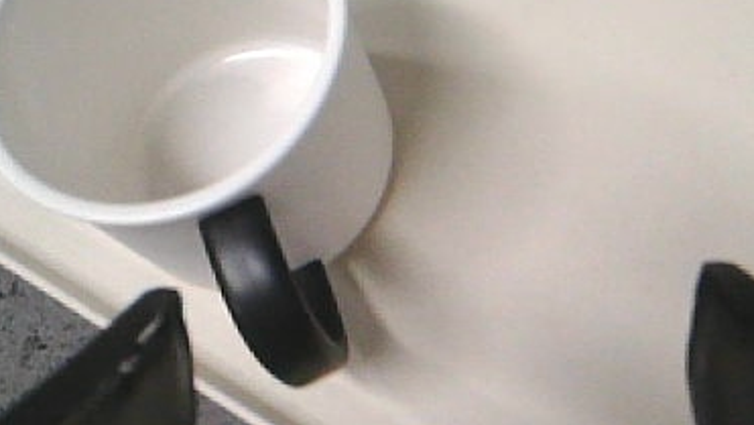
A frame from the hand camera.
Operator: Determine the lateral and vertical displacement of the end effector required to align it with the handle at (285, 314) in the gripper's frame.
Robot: Move 3.7cm left and 5.9cm down.
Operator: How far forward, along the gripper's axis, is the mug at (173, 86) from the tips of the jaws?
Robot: Approximately 20.3cm.
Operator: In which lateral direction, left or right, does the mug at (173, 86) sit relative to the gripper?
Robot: Left.
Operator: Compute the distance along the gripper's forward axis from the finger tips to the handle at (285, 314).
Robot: The handle at (285, 314) is 9.7cm ahead.
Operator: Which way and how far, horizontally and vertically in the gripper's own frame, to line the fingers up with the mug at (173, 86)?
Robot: It's 8.7cm left and 4.5cm down in the gripper's frame.
